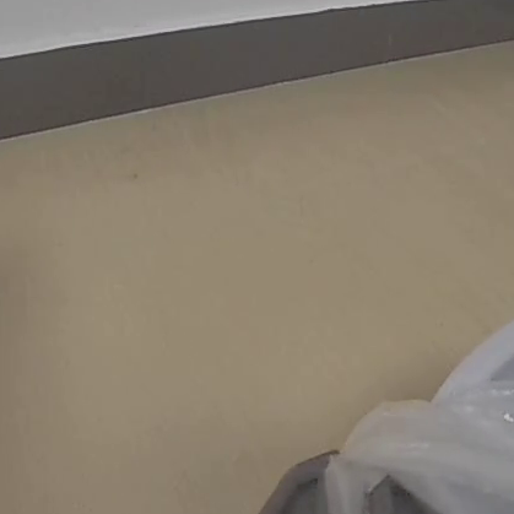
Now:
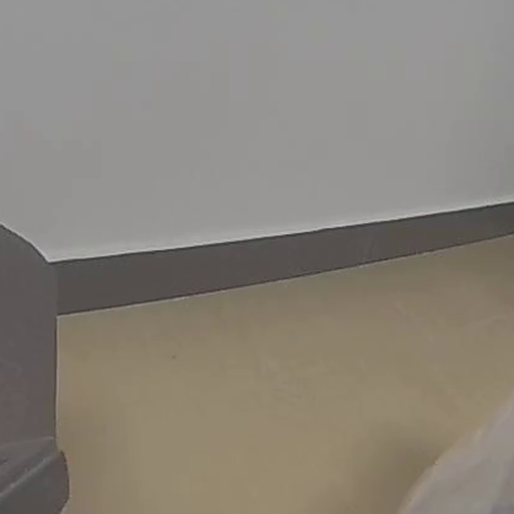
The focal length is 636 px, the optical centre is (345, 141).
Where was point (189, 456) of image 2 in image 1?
[145, 300]
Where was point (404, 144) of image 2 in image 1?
out of view
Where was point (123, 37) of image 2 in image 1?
out of view
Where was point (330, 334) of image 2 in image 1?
[346, 139]
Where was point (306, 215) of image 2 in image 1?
out of view
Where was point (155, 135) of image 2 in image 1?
out of view
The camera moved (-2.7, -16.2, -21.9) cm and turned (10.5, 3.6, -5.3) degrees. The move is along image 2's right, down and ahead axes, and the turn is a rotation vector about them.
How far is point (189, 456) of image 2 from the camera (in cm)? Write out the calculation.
In image 1: (145, 300)
Lens distortion: too large to triangulate
Estimated depth: about 66.8 cm
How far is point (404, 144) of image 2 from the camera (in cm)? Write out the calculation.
In image 1: out of view, so can't triangulate
Estimated depth: about 103.1 cm
